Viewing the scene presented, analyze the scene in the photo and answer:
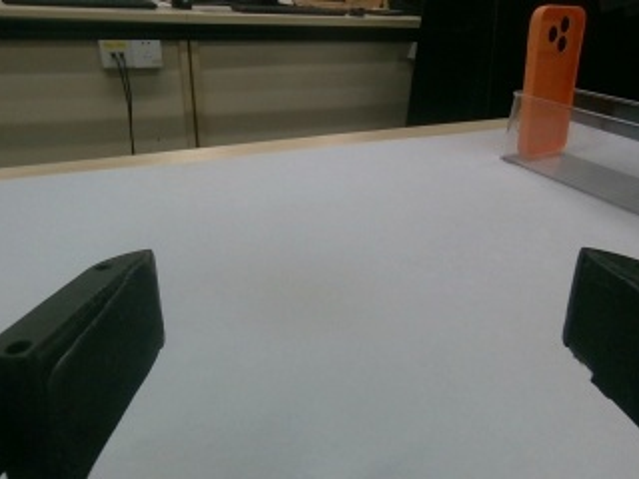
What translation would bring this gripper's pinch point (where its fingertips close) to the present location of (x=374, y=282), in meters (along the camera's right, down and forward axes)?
(0.024, 0.019, 0.158)

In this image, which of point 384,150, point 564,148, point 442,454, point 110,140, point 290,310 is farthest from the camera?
point 110,140

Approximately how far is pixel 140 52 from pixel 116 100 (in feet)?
0.536

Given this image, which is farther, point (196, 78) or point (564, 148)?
point (196, 78)

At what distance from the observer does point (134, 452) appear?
6.59 inches

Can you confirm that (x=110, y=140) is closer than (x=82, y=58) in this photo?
No

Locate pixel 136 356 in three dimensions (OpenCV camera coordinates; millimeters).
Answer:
(-34, 22, 81)

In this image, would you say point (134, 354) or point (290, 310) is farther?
point (290, 310)

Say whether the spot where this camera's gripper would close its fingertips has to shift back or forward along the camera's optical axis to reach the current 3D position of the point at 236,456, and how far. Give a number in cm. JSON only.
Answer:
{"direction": "forward", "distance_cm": 5.4}

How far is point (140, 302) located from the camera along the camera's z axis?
3.26 inches

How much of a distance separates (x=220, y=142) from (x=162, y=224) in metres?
1.335

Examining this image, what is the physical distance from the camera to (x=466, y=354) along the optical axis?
0.726 ft

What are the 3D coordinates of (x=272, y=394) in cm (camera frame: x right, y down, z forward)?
(-2.1, 6.9, 19.4)

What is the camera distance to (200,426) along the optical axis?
0.178m

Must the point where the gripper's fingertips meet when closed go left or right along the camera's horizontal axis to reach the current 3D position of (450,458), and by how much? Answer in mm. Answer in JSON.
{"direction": "right", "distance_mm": 42}

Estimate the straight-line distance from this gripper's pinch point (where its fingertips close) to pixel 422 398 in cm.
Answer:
11.1

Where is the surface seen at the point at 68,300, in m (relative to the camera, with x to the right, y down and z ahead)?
(-0.040, 0.010, 0.070)

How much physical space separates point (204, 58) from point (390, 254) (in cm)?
134.5

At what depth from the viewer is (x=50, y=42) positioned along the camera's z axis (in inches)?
46.63

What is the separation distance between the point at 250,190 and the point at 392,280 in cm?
16.2

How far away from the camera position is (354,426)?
18.3 centimetres

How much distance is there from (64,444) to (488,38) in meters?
1.477

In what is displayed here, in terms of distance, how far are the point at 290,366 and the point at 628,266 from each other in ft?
0.513

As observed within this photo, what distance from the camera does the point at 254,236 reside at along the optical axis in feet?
1.020

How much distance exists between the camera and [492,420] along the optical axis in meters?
0.188

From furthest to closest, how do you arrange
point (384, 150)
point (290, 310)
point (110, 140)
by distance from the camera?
point (110, 140) > point (384, 150) > point (290, 310)

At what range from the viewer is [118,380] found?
0.246ft
